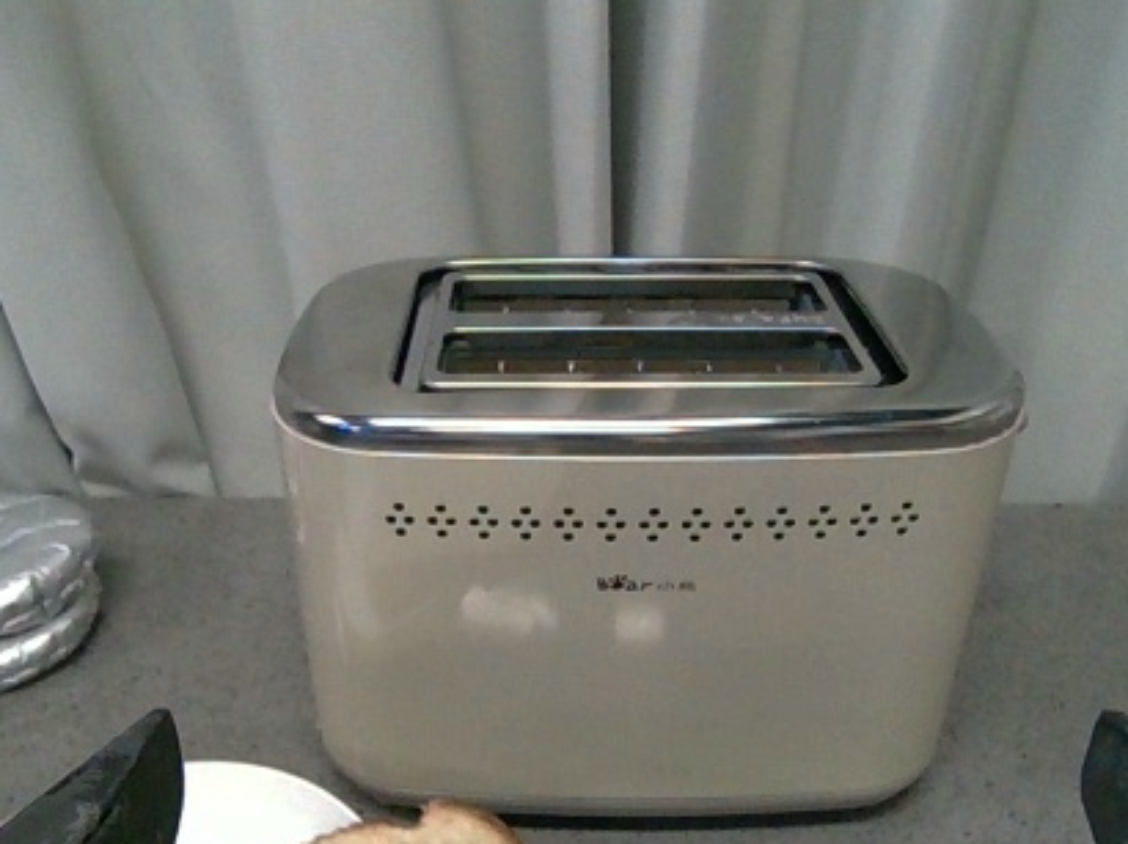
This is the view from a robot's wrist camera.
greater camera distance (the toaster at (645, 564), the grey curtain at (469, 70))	The grey curtain.
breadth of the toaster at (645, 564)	23 centimetres.
